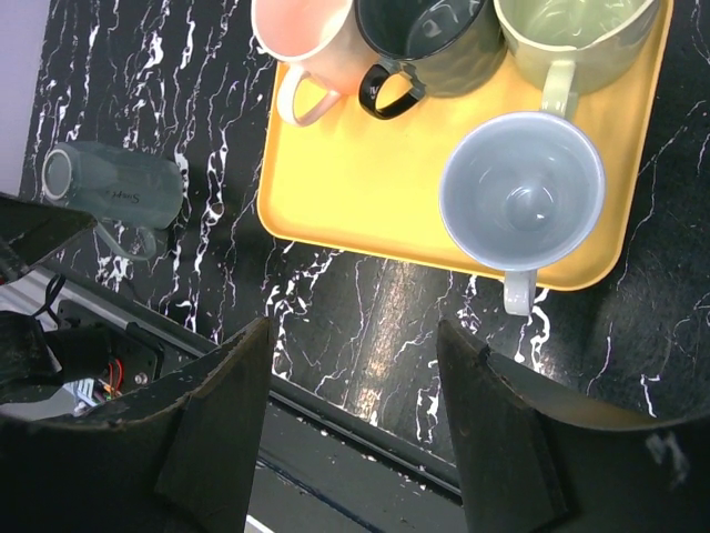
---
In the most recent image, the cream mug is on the right.
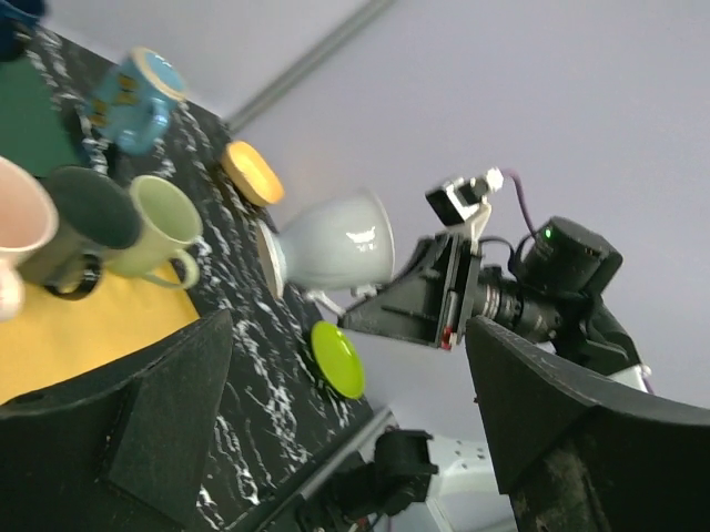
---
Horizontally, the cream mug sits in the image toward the left.
